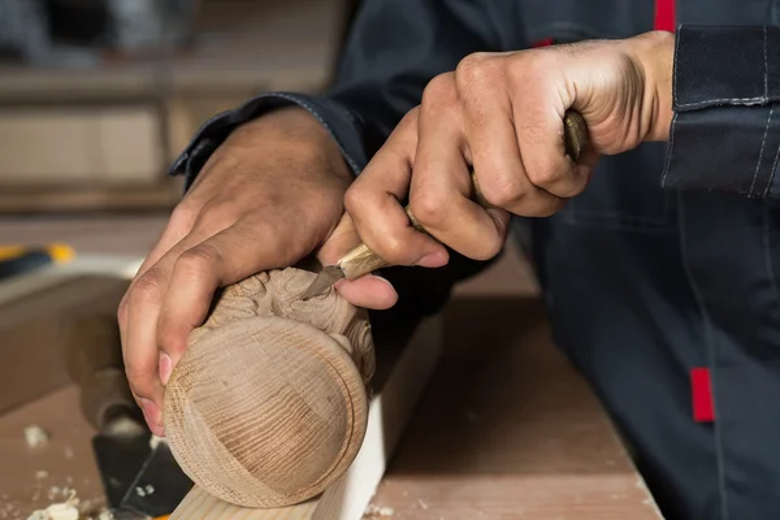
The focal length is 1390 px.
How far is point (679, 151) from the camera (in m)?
0.674
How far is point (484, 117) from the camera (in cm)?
64.5
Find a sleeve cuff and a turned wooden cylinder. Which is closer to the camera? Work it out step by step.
Sleeve cuff: pixel (261, 105), depth ≈ 81.1 cm
Turned wooden cylinder: pixel (271, 393), depth ≈ 62.4 cm
Depths: 62.4 < 81.1
Closer to the camera: turned wooden cylinder
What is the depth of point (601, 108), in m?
0.657
